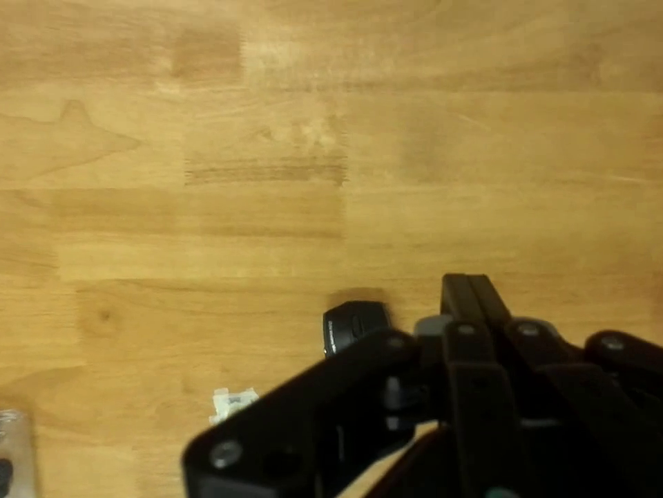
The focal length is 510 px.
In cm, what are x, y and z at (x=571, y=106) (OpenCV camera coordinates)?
(20.3, -12.0, 41.5)

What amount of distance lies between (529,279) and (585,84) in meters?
0.173

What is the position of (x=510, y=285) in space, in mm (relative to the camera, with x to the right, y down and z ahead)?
(160, 32, 441)

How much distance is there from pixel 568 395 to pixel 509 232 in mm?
363

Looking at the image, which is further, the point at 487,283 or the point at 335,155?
the point at 335,155

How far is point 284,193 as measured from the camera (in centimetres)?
43.6

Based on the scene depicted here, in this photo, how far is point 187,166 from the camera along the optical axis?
0.436 meters

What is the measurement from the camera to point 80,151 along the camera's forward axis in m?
0.437

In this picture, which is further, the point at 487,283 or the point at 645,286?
the point at 645,286

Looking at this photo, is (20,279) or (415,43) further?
(20,279)

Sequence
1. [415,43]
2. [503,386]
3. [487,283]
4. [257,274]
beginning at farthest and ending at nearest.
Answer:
1. [257,274]
2. [415,43]
3. [487,283]
4. [503,386]

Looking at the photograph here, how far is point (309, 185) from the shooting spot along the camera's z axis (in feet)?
1.424

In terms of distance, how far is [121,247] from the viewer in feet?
1.472

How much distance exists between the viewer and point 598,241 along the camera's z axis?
1.417 feet

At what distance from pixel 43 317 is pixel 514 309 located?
413 mm

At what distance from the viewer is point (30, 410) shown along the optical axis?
47.6 centimetres

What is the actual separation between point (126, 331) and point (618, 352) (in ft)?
1.408

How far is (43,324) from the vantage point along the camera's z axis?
0.462 meters

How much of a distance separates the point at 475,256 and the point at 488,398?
361mm

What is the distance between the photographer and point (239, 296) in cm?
45.2

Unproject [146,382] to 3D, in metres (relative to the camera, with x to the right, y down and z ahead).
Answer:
(-0.164, 0.120, 0.468)

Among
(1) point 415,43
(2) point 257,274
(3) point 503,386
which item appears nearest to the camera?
(3) point 503,386

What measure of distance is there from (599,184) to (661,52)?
11.9 centimetres
